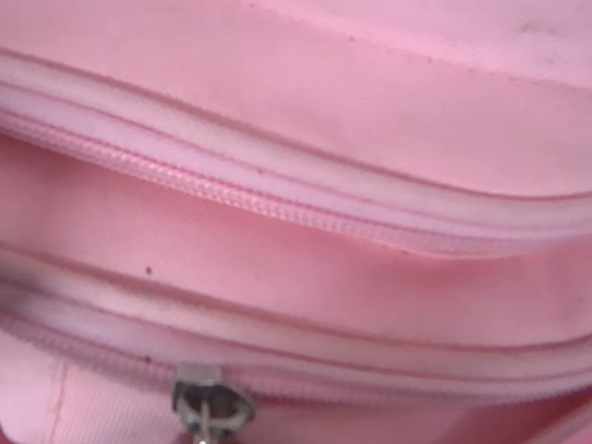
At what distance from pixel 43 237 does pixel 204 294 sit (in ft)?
0.10

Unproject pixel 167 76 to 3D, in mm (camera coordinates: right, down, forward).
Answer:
(-24, -25, 92)

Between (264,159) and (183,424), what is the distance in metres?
0.05

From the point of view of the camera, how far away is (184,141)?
3.54 inches

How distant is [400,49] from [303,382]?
0.201 feet

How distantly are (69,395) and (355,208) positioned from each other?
6.4 centimetres

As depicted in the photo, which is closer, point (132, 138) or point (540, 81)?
point (132, 138)

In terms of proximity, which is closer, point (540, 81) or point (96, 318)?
point (96, 318)

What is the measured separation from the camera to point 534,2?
0.11 meters

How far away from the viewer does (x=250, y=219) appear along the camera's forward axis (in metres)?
0.10

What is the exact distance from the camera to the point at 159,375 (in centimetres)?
9.4

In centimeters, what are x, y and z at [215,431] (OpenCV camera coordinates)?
(-1.5, 3.5, 9.4)

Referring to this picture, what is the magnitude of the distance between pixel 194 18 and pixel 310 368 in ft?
0.21

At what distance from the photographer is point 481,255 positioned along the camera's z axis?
105 mm

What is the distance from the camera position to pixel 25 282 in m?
0.09

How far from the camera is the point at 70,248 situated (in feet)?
0.30

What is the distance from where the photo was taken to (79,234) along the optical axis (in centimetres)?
9.1

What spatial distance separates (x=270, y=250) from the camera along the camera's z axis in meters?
0.10

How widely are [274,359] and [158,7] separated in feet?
0.21

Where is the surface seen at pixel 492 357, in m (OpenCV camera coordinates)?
(0.034, 0.022, 0.104)
